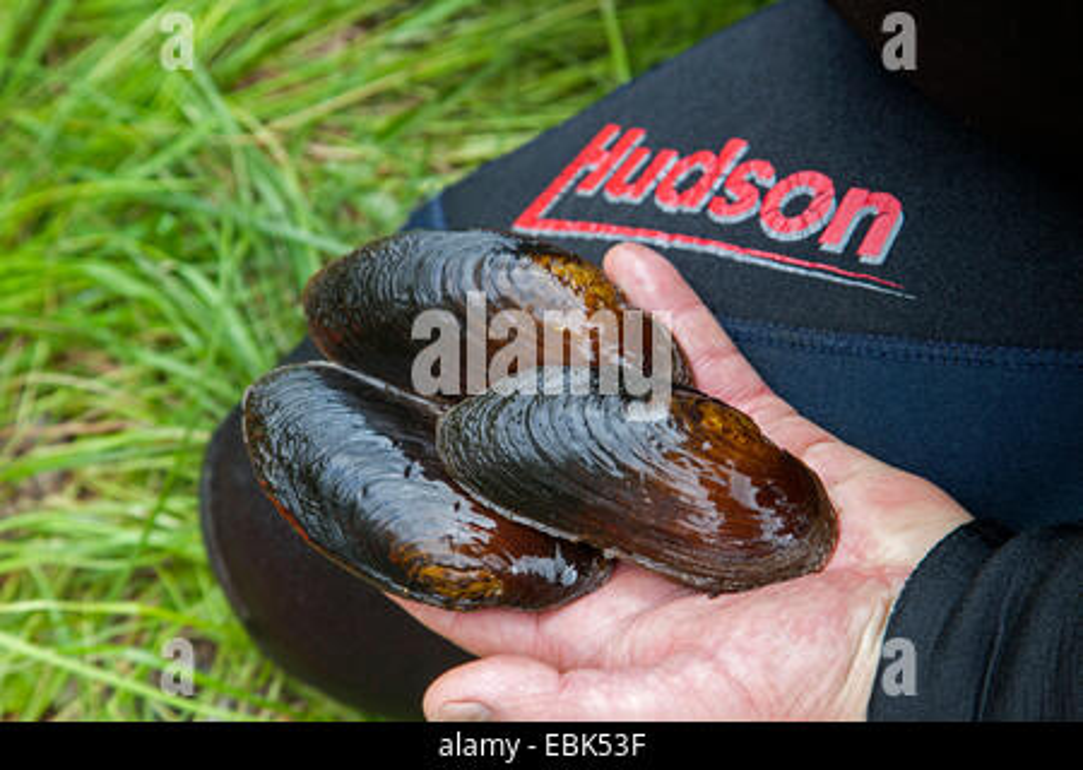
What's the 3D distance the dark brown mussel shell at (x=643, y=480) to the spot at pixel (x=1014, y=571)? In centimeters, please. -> 9.2 cm
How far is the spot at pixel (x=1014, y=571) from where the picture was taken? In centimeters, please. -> 32.3 cm
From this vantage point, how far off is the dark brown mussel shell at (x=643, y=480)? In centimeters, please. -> 36.2 cm
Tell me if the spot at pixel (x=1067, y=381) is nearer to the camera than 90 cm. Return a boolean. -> true
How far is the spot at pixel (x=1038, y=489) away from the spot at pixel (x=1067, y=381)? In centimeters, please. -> 3.0 cm
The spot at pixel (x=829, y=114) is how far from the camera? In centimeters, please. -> 41.3 cm
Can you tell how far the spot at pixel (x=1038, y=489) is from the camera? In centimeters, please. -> 37.0 cm
